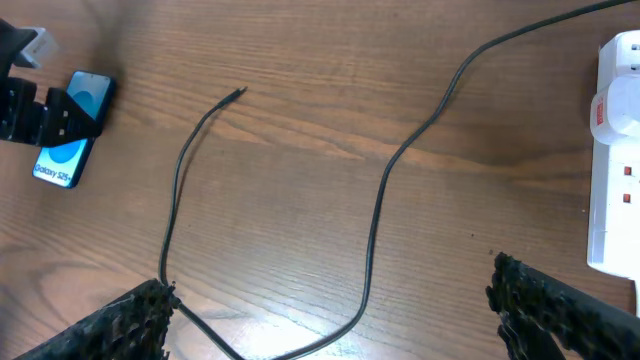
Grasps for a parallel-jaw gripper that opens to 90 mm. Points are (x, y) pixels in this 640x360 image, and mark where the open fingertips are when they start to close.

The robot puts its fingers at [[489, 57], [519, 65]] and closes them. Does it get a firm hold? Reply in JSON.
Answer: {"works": false, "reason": "misses"}

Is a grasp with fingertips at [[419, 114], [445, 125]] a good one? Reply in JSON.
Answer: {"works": false, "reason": "misses"}

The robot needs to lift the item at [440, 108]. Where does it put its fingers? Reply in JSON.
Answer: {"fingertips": [[437, 86], [463, 98]]}

